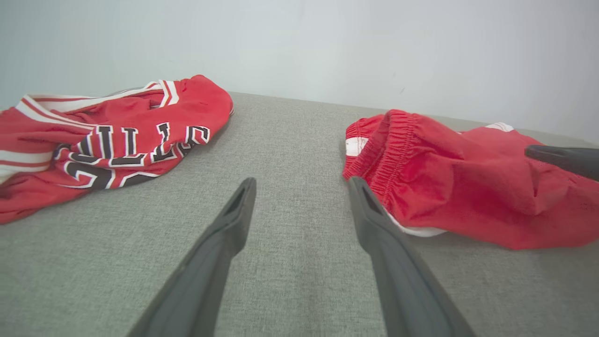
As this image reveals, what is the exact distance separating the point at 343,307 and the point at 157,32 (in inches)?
25.57

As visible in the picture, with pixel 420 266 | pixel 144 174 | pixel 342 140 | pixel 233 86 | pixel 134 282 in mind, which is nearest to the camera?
pixel 420 266

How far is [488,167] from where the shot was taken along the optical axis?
166 millimetres

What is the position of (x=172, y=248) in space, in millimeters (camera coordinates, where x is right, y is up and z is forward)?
(-97, -53, 169)

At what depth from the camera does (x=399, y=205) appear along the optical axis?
16.9 cm

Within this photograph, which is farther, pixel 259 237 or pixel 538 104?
pixel 538 104

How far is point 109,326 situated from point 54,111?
24.6 centimetres

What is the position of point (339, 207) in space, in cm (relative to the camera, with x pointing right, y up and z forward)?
(3.6, -2.7, 21.0)

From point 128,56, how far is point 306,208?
62.1cm

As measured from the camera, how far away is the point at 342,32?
0.500 m

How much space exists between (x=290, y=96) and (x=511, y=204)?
20.02 inches

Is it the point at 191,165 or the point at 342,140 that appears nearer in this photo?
the point at 191,165

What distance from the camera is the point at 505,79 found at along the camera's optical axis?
549 mm

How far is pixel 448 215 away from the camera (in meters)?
0.166

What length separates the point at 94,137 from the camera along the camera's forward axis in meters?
0.199

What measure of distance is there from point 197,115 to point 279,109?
14.0cm

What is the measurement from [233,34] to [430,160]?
520 mm

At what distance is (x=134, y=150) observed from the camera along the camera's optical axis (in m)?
0.212

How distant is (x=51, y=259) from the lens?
15.5 cm

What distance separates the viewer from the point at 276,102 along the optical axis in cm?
39.2

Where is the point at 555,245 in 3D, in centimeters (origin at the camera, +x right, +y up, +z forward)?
(24.0, -6.5, 20.2)

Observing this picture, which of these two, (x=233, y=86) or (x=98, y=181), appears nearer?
(x=98, y=181)

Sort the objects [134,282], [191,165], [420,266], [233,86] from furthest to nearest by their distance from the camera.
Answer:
1. [233,86]
2. [191,165]
3. [134,282]
4. [420,266]
